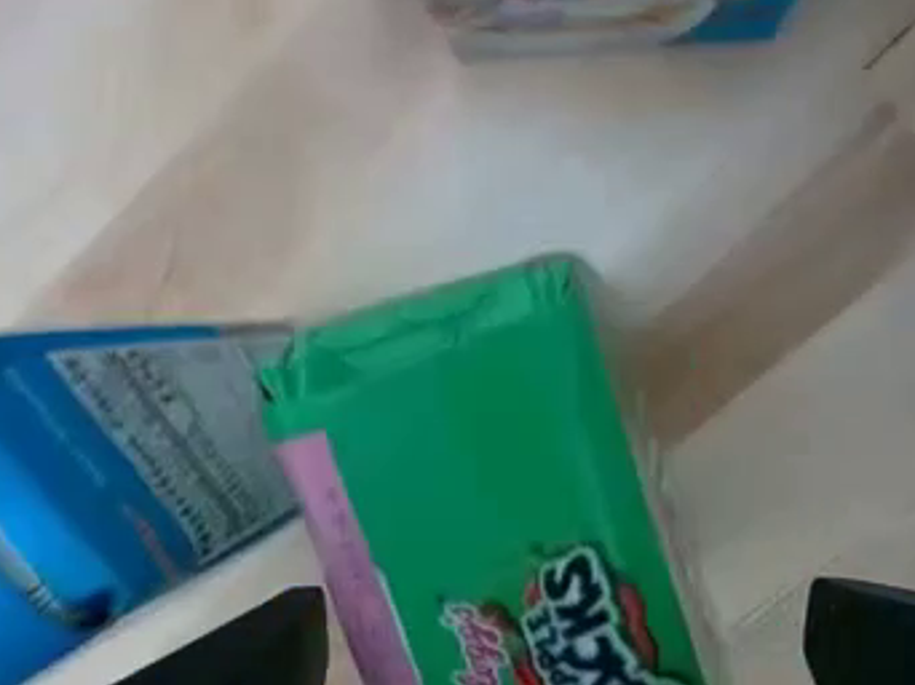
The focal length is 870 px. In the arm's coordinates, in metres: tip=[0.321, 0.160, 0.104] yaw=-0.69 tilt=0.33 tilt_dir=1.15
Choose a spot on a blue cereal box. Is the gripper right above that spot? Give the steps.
Blue cereal box: pixel (33, 474)
Going straight down, the gripper lands at: (564, 624)
Error right in the picture: about -0.061 m
Error up in the picture: about 0.020 m
Picture right, in the arm's axes = (cos(yaw), sin(yaw)) = (cos(-0.69), sin(-0.69)) = (0.771, -0.637)
Picture up, in the arm's axes = (-sin(yaw), cos(yaw)) = (0.637, 0.771)
Move = error right * picture right + error up * picture up = -0.061 * (0.771, -0.637) + 0.020 * (0.637, 0.771) = (-0.034, 0.054) m
Target = tip + move = (0.321, 0.160) + (-0.034, 0.054) = (0.287, 0.214) m
Length of the move = sqrt((-0.034)^2 + 0.054^2) = 0.064 m
Lined up (within 0.02 m)? 0.064 >= 0.02, so no
